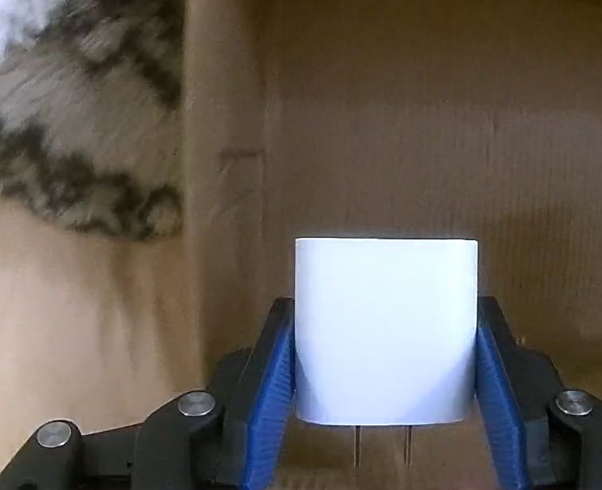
Point (422, 473) is how far from the camera?
The camera is 142 millimetres from point (422, 473).

the depth at point (461, 34)?
Maybe 198 millimetres.

Could you work out the distance between point (118, 23) and point (422, 473)?
192 millimetres or so.

